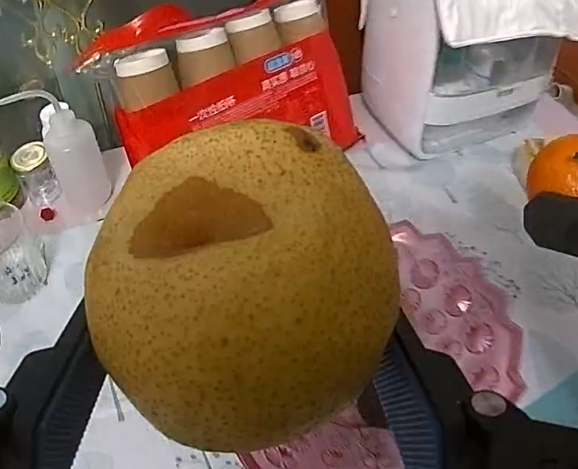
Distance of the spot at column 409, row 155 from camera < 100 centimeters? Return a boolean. true
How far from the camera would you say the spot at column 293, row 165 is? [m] The depth is 0.092 meters.
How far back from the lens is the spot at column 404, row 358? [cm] Roughly 9.5 centimeters from the viewpoint.
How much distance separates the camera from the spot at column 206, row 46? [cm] Looks like 46.1 centimeters.
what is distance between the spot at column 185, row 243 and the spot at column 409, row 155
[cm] Estimated: 58.2 centimeters.
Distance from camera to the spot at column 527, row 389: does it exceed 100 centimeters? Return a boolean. false
